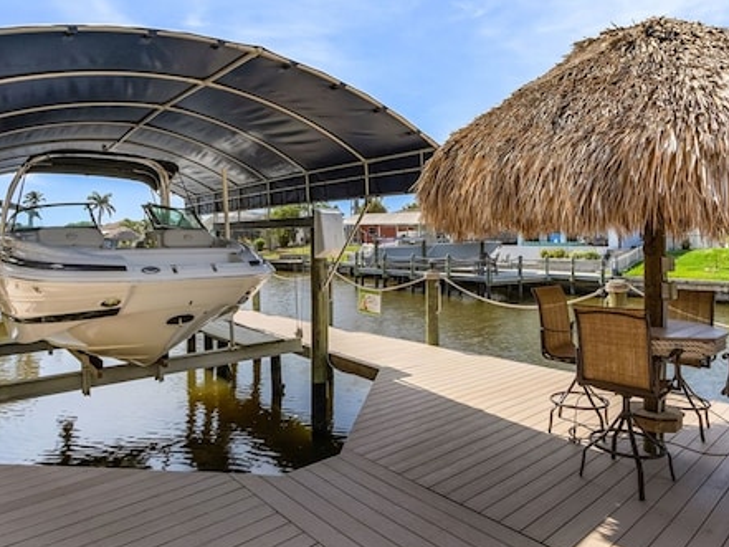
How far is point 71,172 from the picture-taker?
17.9ft

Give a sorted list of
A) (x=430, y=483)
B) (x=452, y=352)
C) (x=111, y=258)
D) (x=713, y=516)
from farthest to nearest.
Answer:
(x=452, y=352)
(x=111, y=258)
(x=430, y=483)
(x=713, y=516)

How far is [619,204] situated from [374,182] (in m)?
4.23

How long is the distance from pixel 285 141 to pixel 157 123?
1.41m

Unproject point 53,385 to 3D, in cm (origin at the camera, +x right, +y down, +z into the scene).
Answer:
(-268, 99, 481)

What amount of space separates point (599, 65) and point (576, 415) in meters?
2.76

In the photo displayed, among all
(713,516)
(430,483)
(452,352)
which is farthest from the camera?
(452,352)

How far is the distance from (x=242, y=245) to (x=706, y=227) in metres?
4.11

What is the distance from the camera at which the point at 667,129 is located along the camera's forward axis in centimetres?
248

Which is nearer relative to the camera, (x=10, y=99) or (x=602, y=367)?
(x=602, y=367)

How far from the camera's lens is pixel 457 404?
15.4 feet

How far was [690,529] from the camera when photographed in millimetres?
2405

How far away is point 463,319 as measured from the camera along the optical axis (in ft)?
44.1

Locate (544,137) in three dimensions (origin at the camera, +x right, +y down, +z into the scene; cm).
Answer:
(111, -83, 306)

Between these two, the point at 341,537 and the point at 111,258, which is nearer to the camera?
the point at 341,537

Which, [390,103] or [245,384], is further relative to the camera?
[245,384]

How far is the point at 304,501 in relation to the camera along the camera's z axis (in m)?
3.03

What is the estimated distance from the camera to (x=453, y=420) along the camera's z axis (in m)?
4.28

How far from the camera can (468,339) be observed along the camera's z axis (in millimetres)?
11027

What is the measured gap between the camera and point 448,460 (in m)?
3.50

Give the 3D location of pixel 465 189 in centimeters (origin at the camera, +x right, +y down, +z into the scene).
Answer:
(71, -58, 351)

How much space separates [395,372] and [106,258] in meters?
3.15

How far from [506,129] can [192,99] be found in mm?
3424
